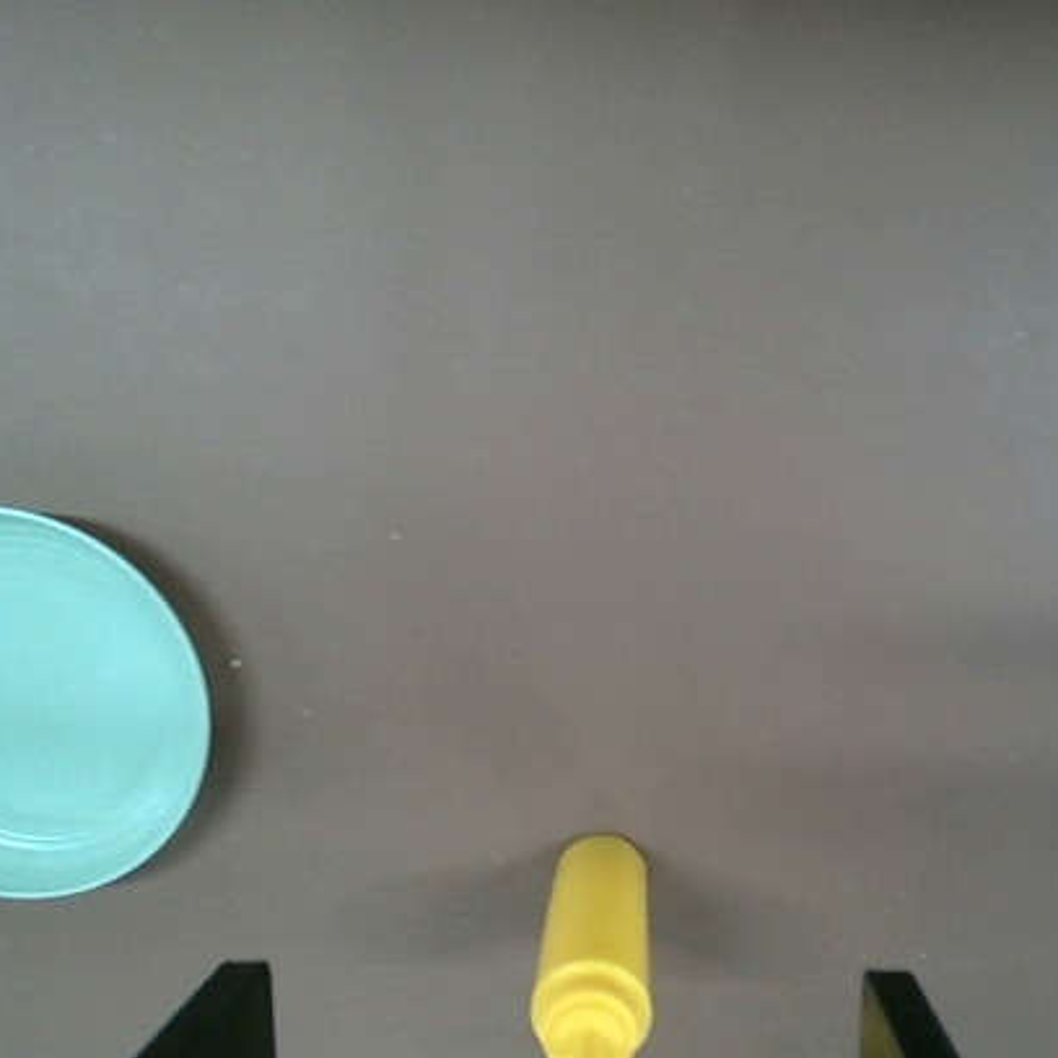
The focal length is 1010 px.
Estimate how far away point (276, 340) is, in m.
0.475
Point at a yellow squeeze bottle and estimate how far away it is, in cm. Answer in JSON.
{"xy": [592, 1004], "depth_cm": 38.6}
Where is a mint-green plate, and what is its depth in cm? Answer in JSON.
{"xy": [9, 698], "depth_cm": 50.5}
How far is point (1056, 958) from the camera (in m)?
0.542
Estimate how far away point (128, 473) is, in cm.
48.8
